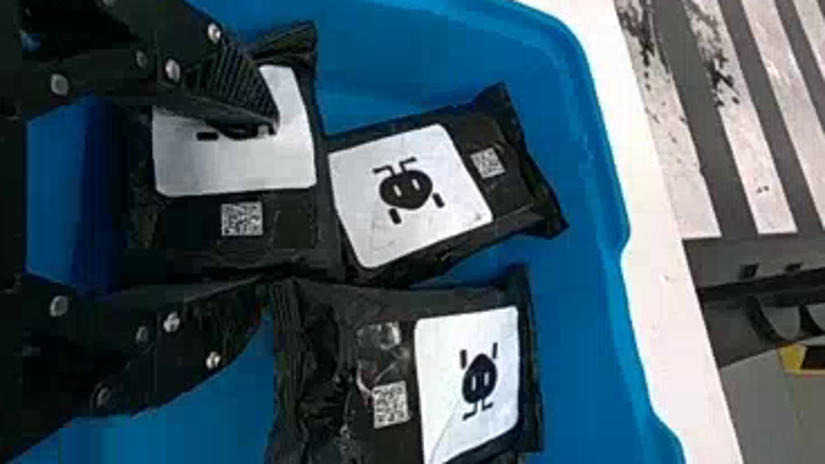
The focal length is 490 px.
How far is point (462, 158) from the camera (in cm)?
22.9
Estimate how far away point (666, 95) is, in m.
2.051
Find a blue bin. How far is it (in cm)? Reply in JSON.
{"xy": [420, 43], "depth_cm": 23.4}
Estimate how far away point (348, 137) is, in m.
0.210
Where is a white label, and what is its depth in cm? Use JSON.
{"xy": [406, 196], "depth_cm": 20.7}
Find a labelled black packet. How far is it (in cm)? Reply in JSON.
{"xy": [229, 200], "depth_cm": 16.6}
